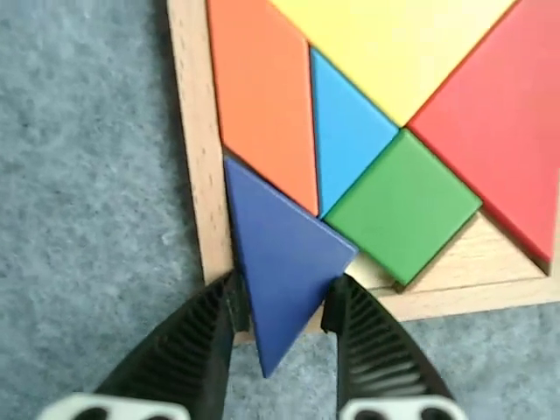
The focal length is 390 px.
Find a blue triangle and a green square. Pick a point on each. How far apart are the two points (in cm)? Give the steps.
Blue triangle: at (354, 131), depth ≈ 10.9 cm
Green square: at (407, 205), depth ≈ 11.6 cm
Gap in the image plane ≈ 2.6 cm
Depth gap = 11.6 - 10.9 = 0.7 cm
Total distance = √(gap in the image plane² + depth gap²) = √(2.6² + 0.7²) = 2.7 cm
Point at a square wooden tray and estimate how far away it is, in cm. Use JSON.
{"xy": [483, 273], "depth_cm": 12.6}
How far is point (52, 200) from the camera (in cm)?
11.4
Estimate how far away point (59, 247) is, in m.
0.117
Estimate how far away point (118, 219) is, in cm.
11.7
